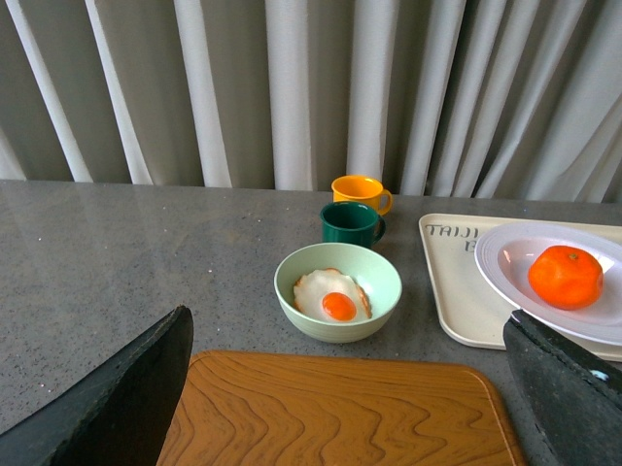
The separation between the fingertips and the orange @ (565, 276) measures 0.41 m.
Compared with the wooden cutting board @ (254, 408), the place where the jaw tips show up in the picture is higher.
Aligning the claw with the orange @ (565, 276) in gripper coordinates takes 0.27 m right and 0.17 m down.
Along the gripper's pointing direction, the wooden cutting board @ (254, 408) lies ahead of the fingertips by 0.13 m.
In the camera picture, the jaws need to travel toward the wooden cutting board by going down.
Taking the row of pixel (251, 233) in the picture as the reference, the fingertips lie below it.
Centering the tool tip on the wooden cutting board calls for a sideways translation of 0.05 m left.
